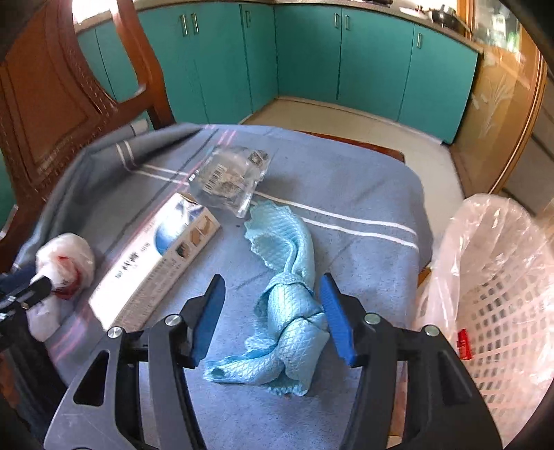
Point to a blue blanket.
346,180
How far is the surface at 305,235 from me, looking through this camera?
15.6 centimeters
